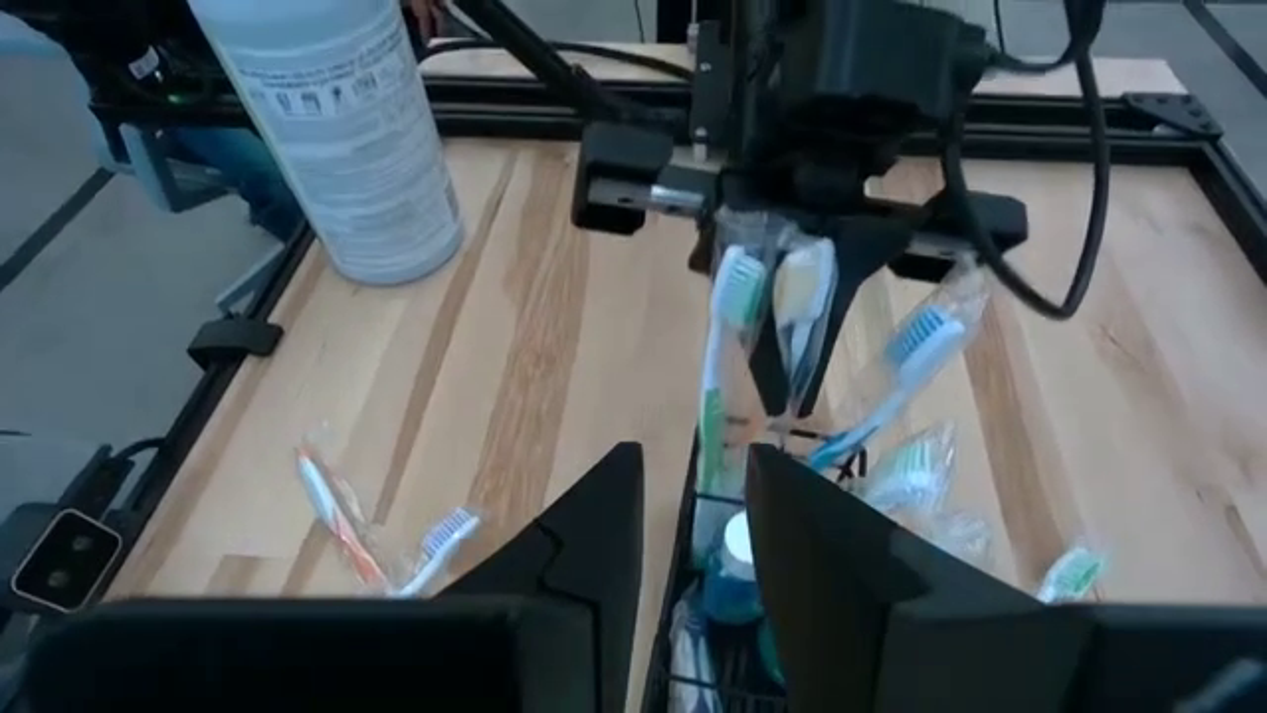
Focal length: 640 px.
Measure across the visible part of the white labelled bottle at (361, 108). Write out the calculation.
Actual size: about 10.1 cm
Opposite edges: (276, 155), (418, 77)
Apparent size = sqrt((418 - 276)^2 + (155 - 77)^2) = 162 px
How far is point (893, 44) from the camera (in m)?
0.20
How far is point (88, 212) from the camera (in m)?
1.85
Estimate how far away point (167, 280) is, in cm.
167.9
